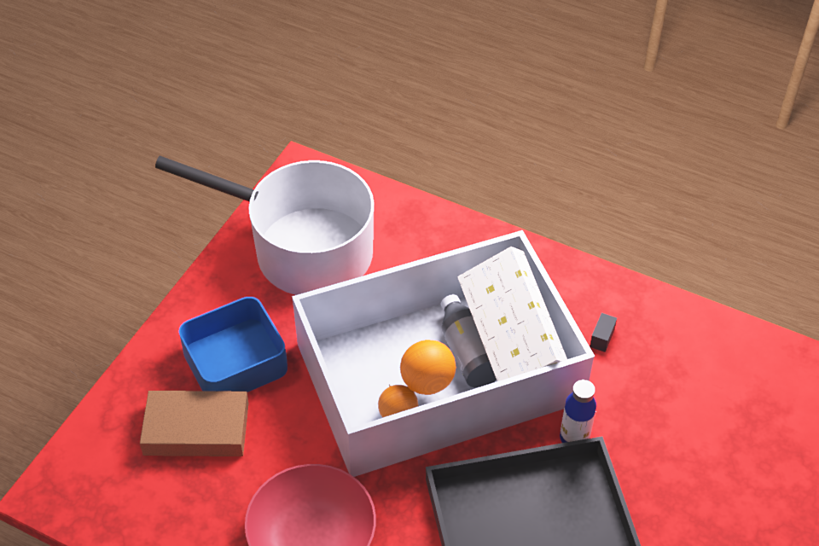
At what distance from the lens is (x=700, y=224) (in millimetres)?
3077

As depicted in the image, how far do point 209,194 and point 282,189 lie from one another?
39.52 inches

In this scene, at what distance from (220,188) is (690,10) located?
6.332ft

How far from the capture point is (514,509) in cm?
185.7

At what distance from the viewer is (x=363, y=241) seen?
6.791 ft

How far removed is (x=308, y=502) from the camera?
1861mm

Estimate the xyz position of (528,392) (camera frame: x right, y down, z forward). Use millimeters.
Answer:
(175, 175, 1894)

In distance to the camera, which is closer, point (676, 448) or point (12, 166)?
point (676, 448)

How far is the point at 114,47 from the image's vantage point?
3.47 metres

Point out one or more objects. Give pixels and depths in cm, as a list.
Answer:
- bin [234,347]: 203.6 cm
- box [511,315]: 191.5 cm

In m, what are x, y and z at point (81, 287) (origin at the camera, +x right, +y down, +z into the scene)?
(-0.748, 0.034, 2.945)

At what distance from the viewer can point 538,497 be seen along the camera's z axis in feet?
6.13

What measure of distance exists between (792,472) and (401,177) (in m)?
1.49

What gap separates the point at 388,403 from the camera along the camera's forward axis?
190.8cm

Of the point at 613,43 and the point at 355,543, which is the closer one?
the point at 355,543

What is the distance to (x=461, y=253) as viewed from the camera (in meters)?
2.01

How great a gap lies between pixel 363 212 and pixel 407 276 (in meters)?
0.21
